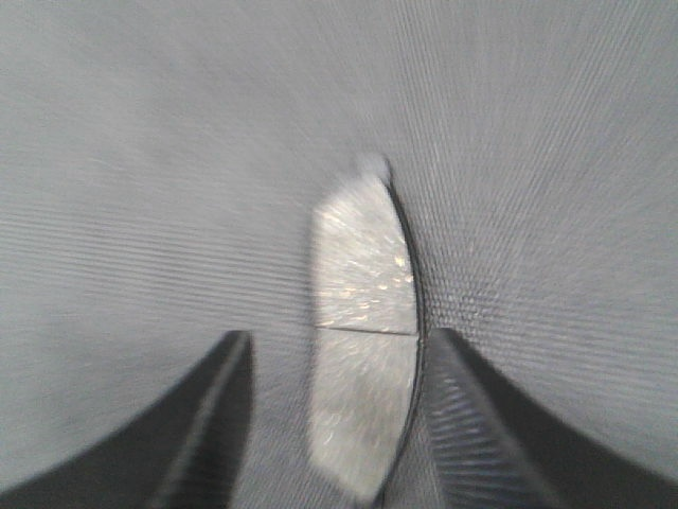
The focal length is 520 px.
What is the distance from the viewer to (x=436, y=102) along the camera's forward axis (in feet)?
0.652

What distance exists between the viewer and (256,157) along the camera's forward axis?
0.217 metres

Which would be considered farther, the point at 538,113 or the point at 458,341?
the point at 538,113

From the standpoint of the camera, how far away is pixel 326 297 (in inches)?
7.94

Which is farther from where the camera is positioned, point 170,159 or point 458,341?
point 170,159

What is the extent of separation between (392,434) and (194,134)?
14.5 centimetres

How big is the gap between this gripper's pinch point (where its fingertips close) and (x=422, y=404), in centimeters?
5.8

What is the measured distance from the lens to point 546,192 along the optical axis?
186 millimetres

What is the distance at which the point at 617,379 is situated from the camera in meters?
0.177

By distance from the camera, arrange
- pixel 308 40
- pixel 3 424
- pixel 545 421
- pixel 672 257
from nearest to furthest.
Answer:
pixel 545 421 < pixel 672 257 < pixel 308 40 < pixel 3 424

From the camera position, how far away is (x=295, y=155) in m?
0.213

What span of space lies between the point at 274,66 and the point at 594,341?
6.32 inches

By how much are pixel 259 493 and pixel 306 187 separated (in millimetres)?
114

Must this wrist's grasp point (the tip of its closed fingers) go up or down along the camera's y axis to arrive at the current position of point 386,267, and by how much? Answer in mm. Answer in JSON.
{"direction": "up", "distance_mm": 19}

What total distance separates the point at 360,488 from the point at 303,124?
14.1cm

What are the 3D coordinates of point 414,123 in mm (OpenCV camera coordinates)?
(29, -44, 200)

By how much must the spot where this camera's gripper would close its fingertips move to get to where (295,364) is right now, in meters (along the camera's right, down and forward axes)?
(-0.016, 0.016, 0.069)

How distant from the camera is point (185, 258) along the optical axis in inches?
8.74

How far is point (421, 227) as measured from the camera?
194 millimetres

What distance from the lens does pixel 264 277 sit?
212 millimetres

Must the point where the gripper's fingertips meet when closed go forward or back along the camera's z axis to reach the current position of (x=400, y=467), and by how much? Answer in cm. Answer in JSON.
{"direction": "forward", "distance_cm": 5.3}

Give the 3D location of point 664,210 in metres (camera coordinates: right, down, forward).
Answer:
(0.109, -0.009, 0.177)

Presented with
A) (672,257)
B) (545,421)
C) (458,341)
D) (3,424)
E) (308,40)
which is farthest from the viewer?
(3,424)

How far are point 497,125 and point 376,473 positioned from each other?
13.2 centimetres

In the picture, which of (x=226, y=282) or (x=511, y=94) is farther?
(x=226, y=282)

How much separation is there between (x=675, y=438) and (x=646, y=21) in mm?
141

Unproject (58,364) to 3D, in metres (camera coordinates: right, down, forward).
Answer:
(-0.125, 0.056, 0.235)
